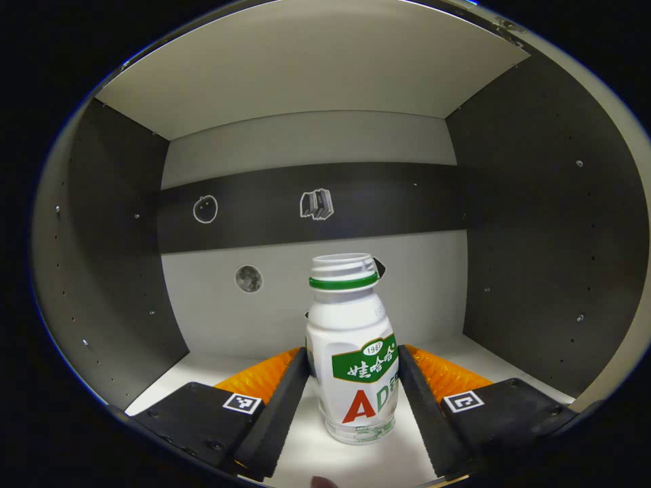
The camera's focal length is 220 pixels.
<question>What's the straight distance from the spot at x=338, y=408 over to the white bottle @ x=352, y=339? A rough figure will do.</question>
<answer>Best guess: 7 cm.</answer>
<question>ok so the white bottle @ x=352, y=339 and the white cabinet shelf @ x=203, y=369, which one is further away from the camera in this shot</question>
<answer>That would be the white cabinet shelf.</answer>
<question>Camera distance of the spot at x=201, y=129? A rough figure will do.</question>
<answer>Roughly 28 cm.</answer>
